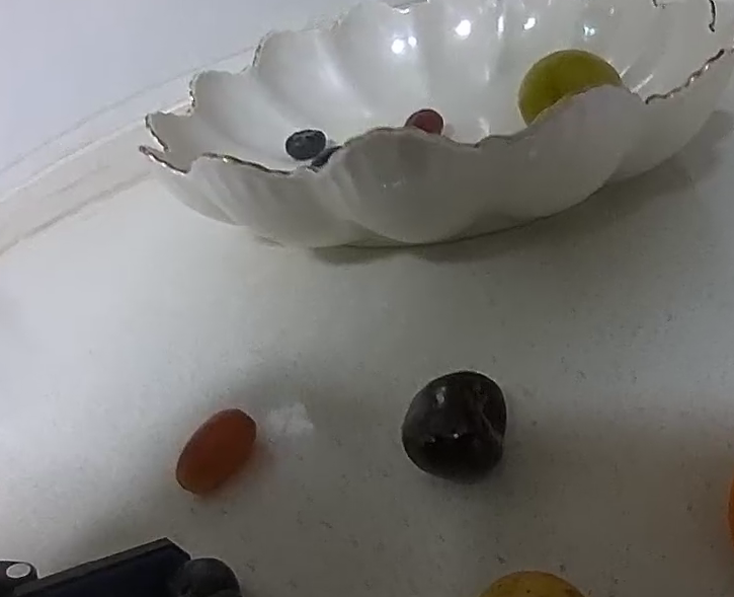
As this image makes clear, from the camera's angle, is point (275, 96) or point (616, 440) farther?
point (275, 96)

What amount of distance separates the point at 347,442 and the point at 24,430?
0.169m

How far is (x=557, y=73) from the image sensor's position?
0.258 meters

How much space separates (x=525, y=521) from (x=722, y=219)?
6.24 inches

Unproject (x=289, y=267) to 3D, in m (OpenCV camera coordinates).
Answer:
(-0.035, -0.015, 0.276)

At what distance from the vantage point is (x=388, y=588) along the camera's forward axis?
13.9 centimetres

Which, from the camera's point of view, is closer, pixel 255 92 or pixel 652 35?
pixel 652 35

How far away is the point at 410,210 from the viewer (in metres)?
0.206

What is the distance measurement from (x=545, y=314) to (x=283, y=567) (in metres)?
0.115

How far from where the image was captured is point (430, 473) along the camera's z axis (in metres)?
0.156

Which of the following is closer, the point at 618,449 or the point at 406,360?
the point at 618,449

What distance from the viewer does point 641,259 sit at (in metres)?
0.213

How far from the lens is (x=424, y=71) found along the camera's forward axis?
0.390m

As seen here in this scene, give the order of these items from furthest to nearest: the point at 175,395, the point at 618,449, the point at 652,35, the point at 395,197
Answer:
the point at 652,35, the point at 175,395, the point at 395,197, the point at 618,449

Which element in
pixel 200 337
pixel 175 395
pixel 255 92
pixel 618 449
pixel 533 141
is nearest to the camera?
pixel 618 449

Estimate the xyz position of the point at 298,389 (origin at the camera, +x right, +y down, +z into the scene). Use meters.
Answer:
(-0.023, 0.029, 0.208)

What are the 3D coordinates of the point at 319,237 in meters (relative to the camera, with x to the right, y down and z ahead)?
(-0.019, -0.023, 0.239)

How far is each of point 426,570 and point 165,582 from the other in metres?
0.069

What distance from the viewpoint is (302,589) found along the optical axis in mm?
146

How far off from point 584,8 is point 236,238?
24.2 cm

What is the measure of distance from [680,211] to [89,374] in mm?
263

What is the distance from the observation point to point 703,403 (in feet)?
0.504

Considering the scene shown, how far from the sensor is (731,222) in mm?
219
